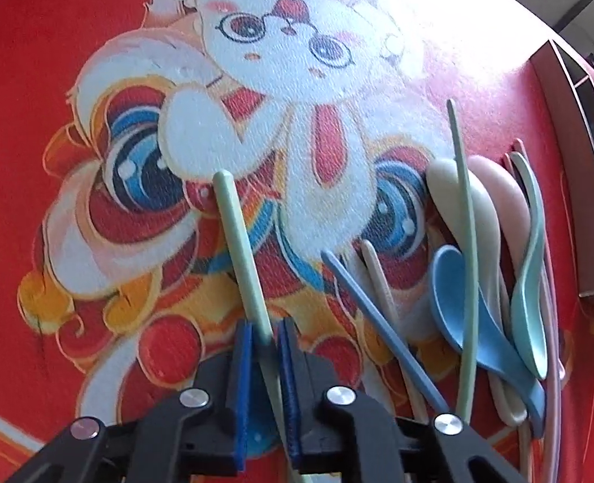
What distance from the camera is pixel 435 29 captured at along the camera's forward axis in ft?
0.775

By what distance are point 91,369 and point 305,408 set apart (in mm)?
84

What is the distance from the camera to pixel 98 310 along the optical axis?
4.53 inches

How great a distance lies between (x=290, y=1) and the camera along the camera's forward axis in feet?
0.637

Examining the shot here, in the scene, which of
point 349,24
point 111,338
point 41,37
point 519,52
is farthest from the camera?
point 519,52

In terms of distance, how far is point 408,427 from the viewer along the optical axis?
0.076m

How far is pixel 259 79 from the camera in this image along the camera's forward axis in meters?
0.166

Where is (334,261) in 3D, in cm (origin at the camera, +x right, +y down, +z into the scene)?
(1.5, 0.8, 13.6)

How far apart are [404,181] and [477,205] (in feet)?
0.135

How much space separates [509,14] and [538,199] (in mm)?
344

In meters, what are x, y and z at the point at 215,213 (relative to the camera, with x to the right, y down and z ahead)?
(-0.033, -0.012, 0.140)

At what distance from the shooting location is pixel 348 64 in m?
0.188

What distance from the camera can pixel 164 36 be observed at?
0.158m

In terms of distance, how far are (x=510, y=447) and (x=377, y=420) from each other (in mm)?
157

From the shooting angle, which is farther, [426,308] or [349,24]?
[349,24]

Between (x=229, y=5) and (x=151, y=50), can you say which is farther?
(x=229, y=5)

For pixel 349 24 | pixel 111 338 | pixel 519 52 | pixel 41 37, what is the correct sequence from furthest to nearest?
pixel 519 52
pixel 349 24
pixel 41 37
pixel 111 338

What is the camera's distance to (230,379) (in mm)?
88

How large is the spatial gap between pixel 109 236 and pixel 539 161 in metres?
0.298

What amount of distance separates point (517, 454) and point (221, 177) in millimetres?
229

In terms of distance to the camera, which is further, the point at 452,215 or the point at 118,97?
the point at 452,215

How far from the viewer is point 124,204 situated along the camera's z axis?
129mm

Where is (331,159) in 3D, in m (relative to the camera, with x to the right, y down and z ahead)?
(0.017, -0.039, 0.164)
